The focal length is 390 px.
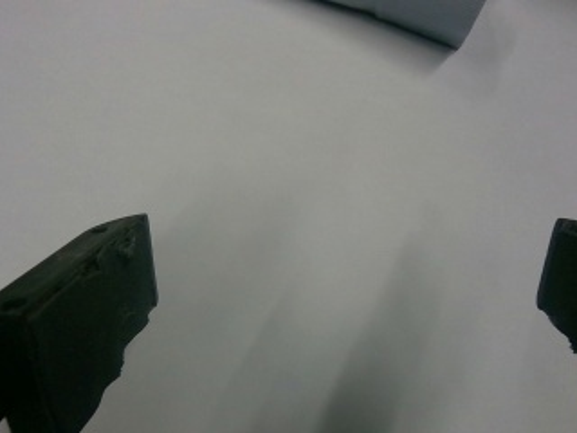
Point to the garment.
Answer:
(415, 15)

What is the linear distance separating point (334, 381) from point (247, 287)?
0.046m

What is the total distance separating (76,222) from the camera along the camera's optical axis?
0.526ft

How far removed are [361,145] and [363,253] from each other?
5.6 centimetres

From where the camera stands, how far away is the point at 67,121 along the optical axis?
0.185m

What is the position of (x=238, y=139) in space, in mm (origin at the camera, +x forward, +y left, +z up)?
(184, 23, 36)

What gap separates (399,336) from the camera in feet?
0.466

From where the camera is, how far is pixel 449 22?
209mm

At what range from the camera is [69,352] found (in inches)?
2.59

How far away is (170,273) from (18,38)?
0.527 feet

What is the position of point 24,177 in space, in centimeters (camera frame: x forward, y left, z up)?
(17.0, 11.1, 1.6)

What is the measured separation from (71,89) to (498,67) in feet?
0.748

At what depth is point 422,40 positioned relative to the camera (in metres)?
0.226

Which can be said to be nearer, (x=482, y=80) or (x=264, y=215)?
(x=264, y=215)

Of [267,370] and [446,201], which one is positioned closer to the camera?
[267,370]

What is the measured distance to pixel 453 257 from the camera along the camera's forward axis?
158 mm

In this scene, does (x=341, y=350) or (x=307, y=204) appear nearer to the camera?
(x=341, y=350)

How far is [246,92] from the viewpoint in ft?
0.652
